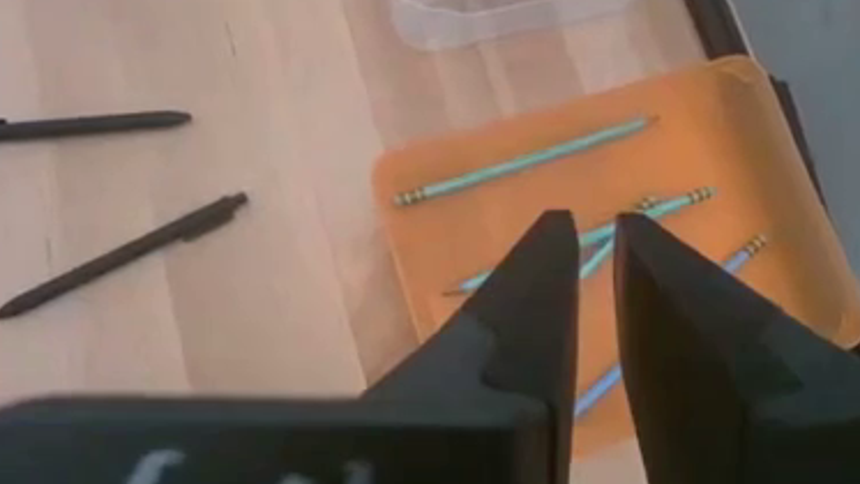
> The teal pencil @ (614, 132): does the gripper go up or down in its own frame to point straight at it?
down
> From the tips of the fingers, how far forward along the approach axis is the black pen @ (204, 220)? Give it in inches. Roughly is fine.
12
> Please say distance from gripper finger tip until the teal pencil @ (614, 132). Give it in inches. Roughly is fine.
16
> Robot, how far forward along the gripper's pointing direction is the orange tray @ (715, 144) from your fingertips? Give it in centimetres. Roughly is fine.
38
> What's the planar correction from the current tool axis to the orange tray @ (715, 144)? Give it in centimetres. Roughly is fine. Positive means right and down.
[+13, +13]
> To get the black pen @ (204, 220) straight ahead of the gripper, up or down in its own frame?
down
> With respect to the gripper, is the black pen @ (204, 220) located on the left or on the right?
left
